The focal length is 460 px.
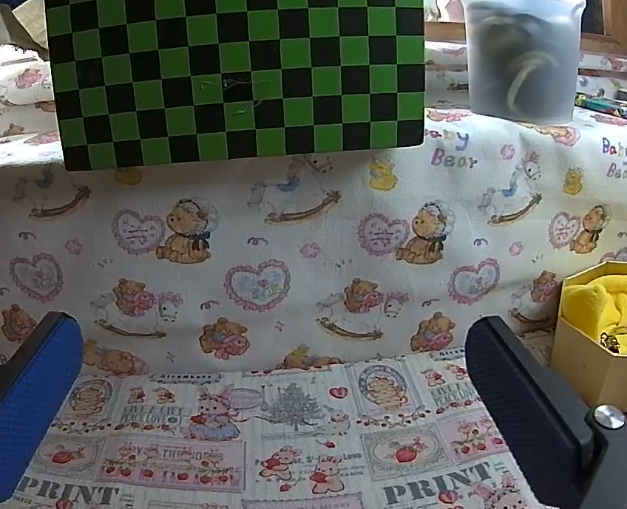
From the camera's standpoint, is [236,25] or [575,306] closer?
[236,25]

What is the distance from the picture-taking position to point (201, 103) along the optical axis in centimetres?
18.5

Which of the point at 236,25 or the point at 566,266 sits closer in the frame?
the point at 236,25

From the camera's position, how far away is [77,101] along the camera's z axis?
0.574 feet

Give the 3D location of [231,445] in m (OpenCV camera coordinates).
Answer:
(-0.040, 0.100, 0.218)

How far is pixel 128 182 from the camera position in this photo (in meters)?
0.216

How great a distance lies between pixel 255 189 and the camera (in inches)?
8.98

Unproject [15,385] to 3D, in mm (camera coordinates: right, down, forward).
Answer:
(-58, 29, 75)

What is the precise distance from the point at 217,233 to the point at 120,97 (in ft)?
0.289

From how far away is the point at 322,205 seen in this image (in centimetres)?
23.7

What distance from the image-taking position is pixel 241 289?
25.3 cm

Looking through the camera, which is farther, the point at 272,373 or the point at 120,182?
the point at 272,373

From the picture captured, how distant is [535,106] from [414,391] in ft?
0.618

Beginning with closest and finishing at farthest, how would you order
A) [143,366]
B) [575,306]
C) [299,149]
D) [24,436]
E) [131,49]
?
[24,436]
[131,49]
[299,149]
[575,306]
[143,366]

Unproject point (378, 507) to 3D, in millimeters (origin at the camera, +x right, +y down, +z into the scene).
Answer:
(31, 116, 184)

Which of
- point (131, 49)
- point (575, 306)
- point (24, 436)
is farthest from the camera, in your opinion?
point (575, 306)

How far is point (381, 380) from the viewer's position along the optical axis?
0.265m

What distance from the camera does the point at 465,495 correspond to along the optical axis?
0.184m

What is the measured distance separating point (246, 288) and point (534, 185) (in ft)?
0.600

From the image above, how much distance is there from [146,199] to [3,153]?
106mm

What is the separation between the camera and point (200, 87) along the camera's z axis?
0.181 meters

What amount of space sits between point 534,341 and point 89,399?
29.0 cm

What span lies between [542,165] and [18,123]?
0.373m
